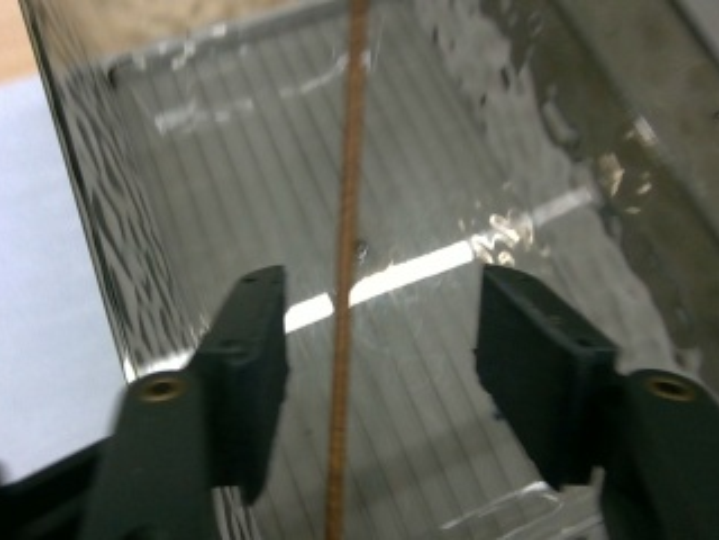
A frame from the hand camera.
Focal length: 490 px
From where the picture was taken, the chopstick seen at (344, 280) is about 8 in away.
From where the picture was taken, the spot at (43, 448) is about 7 in away.
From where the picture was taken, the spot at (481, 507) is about 7 in away.
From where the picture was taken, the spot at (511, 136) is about 8 in away.
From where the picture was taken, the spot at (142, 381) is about 3 in away.
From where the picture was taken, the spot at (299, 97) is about 9 in away.
